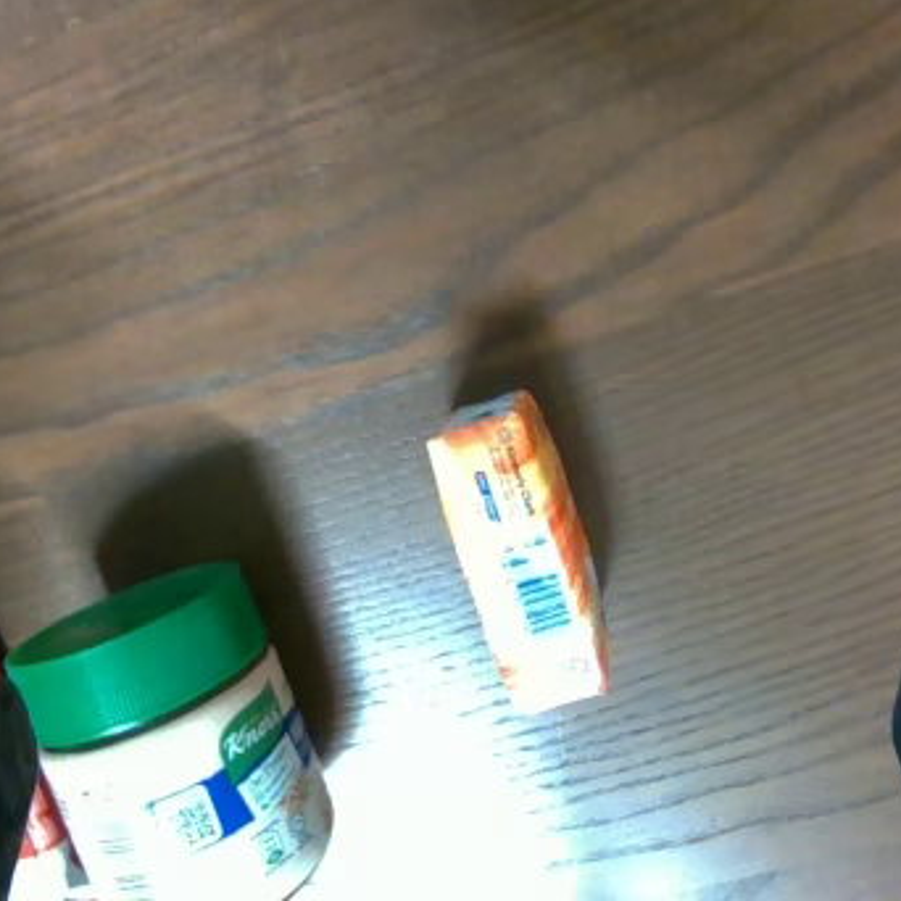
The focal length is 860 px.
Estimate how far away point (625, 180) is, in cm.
24.5
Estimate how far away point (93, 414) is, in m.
0.264
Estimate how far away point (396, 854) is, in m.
0.277
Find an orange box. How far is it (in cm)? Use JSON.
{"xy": [522, 554], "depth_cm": 20.6}
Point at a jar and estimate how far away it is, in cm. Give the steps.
Location: (177, 757)
Opposite edges: (58, 801), (293, 707)
Size in pixels = √((293 - 58)² + (801 - 707)²) = 253 px
Physical size ≈ 6.2 cm
Distance from the camera = focal length × physical size / size in pixels = 860 × 6.2 / 253 = 21.1 cm
